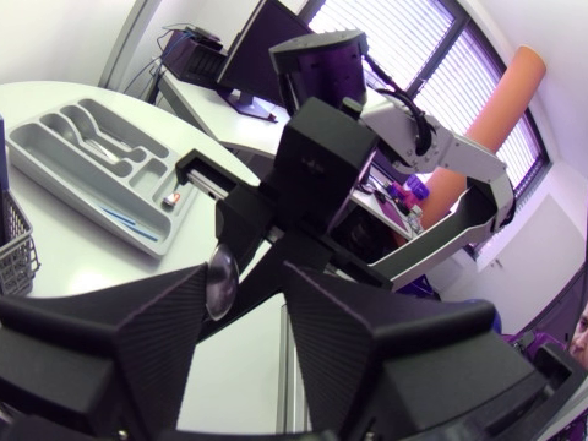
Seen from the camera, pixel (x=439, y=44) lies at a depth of 78.7 in.
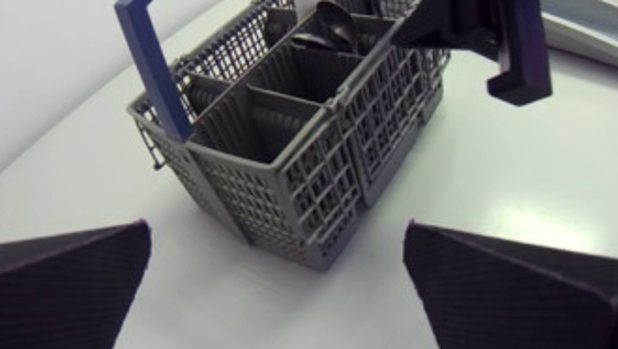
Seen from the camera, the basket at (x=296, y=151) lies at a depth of 8.6 in.
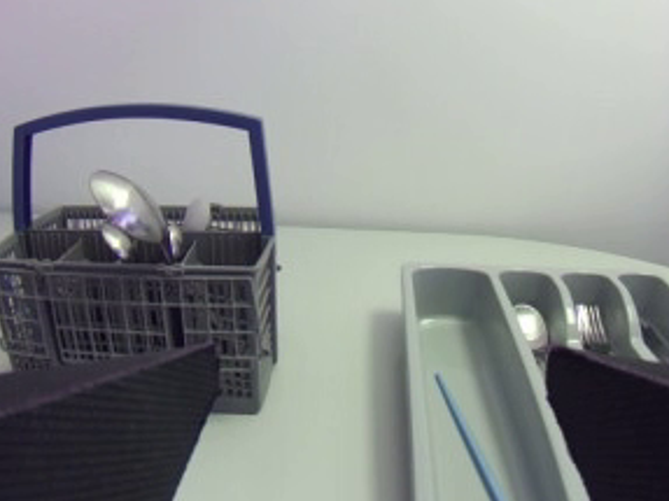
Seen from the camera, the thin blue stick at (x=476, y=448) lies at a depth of 13.2 in.
